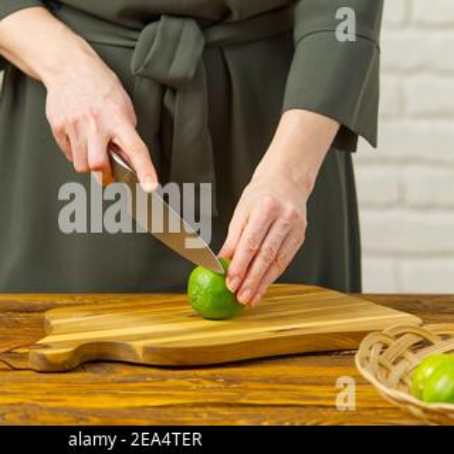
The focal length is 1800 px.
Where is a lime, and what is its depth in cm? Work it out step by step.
Location: (212, 294)
Opposite edges: (197, 267), (224, 318)
Apparent span = sqrt((224 - 197)^2 + (318 - 267)^2) = 58 px
True span ≈ 5.9 cm
Depth = focal length * true span / apparent span = 1800 * 5.9 / 58 = 183.1 cm
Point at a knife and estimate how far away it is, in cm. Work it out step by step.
Location: (169, 220)
Opposite edges: (109, 145), (220, 273)
Apparent span = sqrt((220 - 109)^2 + (273 - 145)^2) = 169 px
True span ≈ 17.5 cm
Depth = focal length * true span / apparent span = 1800 * 17.5 / 169 = 186.4 cm
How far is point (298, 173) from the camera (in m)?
1.92
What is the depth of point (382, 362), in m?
1.65
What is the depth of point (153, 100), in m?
2.08
